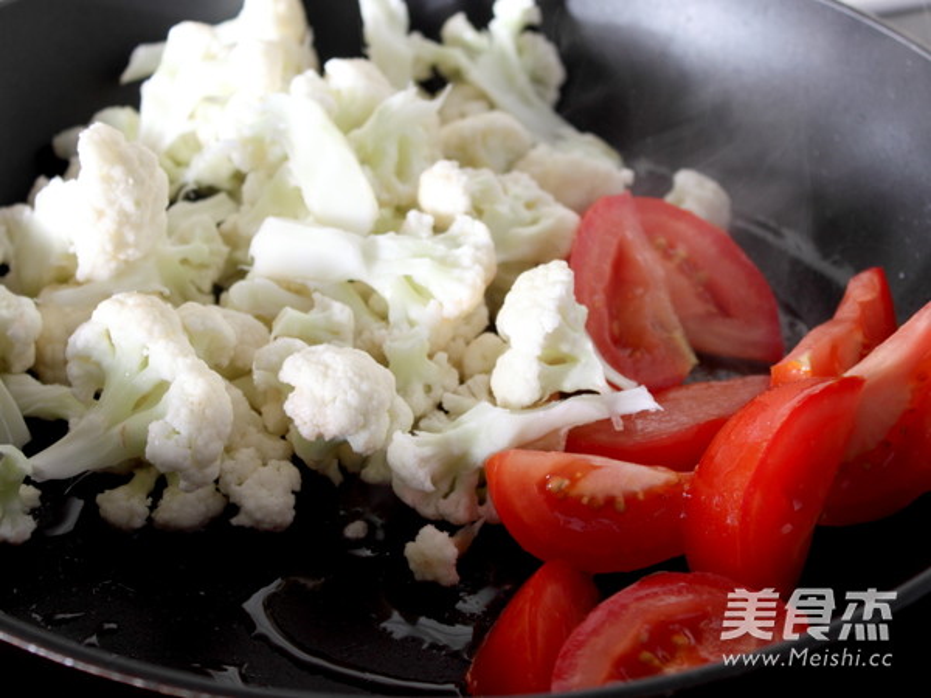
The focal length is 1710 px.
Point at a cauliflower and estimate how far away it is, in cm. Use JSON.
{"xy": [480, 438], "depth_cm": 41.6}
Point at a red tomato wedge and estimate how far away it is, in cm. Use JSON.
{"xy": [654, 632], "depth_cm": 35.9}
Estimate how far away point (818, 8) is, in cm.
51.3
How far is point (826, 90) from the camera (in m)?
0.514
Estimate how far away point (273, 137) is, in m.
0.465
